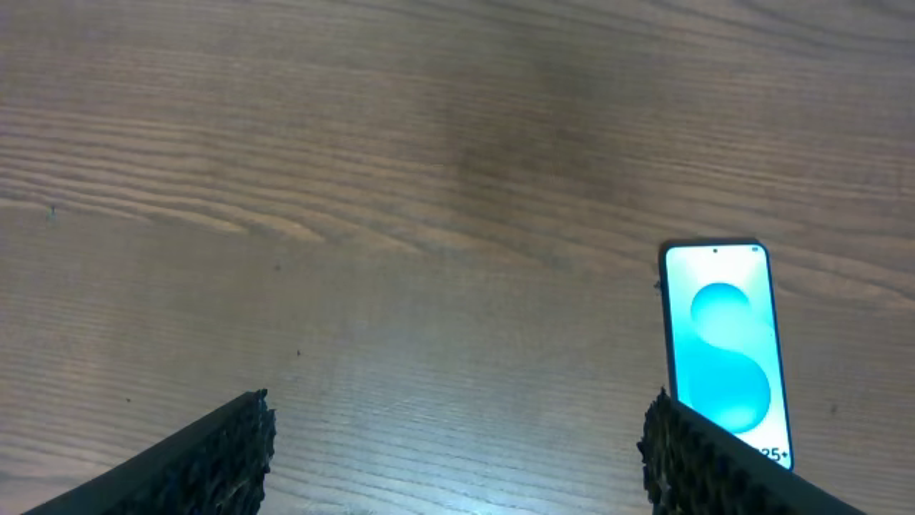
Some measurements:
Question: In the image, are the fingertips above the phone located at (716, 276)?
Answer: No

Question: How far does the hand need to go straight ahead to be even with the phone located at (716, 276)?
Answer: 21.7 centimeters

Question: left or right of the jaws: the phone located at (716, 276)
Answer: Right

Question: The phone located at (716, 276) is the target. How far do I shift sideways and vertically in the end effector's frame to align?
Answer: Right: 18.1 centimeters / down: 8.3 centimeters

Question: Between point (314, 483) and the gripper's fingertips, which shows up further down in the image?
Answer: Point (314, 483)

